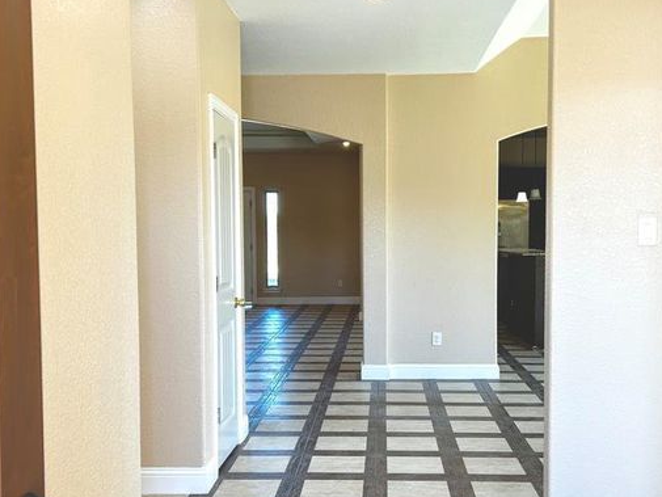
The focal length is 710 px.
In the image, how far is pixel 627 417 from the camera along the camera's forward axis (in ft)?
9.60

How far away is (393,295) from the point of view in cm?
640

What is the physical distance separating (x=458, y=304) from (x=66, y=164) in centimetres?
478

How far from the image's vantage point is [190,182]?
3661 mm

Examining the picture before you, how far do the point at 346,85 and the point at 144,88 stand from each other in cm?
285

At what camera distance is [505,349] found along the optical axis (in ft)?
26.1

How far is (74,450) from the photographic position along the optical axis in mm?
2076

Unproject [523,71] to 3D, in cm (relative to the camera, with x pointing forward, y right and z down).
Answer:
(629, 170, -156)

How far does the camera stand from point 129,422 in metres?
2.54

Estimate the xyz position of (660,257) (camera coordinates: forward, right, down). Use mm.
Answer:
(2899, 1359, 38)

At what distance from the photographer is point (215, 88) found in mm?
3988

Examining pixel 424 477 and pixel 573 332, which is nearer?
pixel 573 332

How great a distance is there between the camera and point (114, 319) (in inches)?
94.9

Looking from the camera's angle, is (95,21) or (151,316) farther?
(151,316)

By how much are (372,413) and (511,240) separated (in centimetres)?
757

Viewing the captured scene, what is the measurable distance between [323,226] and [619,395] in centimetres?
1030

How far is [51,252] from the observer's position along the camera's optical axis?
1.95 m

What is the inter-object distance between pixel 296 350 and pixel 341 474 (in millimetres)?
4273

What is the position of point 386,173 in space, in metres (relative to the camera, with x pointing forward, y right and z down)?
(6.28, 0.49, -0.65)

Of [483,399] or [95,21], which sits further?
[483,399]

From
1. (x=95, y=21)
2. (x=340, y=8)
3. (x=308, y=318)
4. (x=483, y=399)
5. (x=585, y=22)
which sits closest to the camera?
(x=95, y=21)

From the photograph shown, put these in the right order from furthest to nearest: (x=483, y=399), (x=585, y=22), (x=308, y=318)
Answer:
(x=308, y=318), (x=483, y=399), (x=585, y=22)

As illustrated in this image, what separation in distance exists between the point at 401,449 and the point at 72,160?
3014mm
